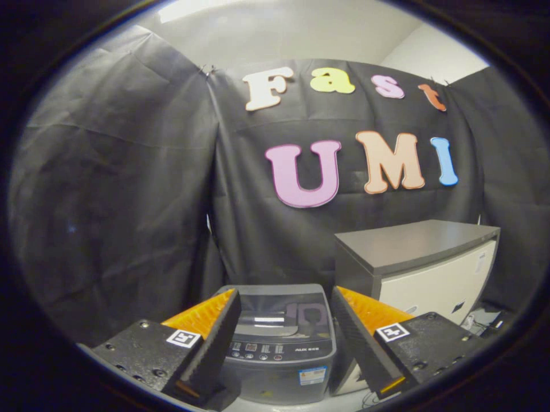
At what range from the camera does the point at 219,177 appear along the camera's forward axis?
764 mm

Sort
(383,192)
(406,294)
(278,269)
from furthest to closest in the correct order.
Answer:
(278,269), (383,192), (406,294)

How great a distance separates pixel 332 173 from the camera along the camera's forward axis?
724mm

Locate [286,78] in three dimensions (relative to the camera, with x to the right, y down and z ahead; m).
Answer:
(0.043, -0.750, 0.744)

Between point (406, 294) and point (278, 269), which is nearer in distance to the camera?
point (406, 294)

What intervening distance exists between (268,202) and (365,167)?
0.440 m

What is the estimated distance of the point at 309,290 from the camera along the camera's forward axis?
0.521 m

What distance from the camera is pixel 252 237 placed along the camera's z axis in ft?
2.638

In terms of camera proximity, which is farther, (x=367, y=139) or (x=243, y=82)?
(x=243, y=82)

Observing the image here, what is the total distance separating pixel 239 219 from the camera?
79.8 centimetres

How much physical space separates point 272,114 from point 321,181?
0.416 meters

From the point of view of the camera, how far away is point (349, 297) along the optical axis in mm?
117

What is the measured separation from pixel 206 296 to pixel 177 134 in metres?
0.725

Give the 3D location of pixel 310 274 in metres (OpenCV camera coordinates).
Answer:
(0.155, 0.349, 0.765)

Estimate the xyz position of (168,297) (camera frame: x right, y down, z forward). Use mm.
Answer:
(-334, 317, 442)

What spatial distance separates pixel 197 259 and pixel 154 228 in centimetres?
23.7

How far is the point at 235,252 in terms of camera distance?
2.529ft

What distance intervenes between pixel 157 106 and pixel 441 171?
1.288m

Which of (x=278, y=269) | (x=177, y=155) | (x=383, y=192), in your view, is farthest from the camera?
(x=278, y=269)

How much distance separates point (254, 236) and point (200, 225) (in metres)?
0.246

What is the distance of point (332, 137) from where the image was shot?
71.4 cm

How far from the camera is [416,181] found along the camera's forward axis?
65.8cm

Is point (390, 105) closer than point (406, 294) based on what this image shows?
No
